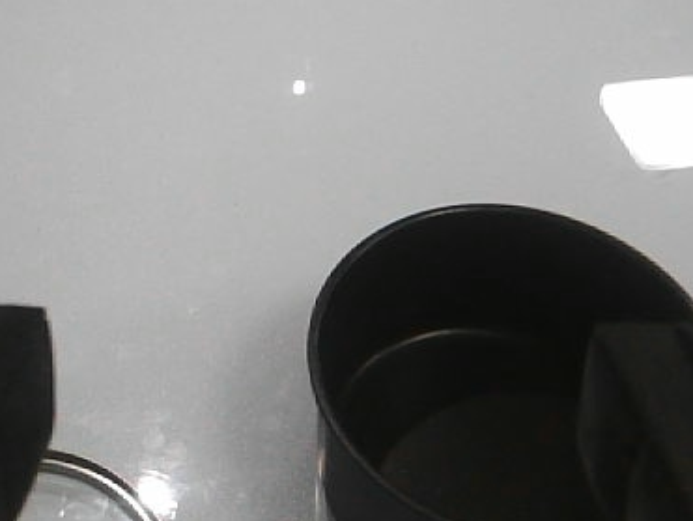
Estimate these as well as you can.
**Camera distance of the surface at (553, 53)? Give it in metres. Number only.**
0.67

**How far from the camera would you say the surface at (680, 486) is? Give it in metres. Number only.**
0.09

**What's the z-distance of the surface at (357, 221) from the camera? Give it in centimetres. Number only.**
55

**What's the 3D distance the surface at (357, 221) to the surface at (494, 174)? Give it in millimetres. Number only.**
98

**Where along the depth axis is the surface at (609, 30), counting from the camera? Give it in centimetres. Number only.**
69

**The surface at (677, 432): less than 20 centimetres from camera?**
yes

